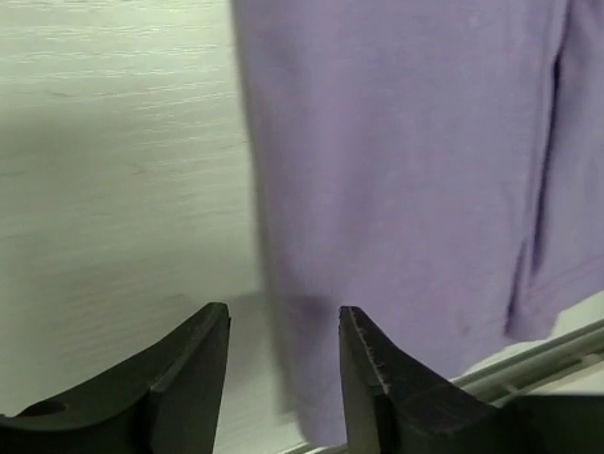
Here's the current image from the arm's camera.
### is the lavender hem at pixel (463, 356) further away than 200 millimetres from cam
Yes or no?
Yes.

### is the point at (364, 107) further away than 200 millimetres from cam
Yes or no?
No.

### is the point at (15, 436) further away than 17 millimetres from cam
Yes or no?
Yes.

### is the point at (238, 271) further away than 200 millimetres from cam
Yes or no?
No.

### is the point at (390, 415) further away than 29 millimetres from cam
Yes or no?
Yes.

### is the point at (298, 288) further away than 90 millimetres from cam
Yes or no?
Yes.

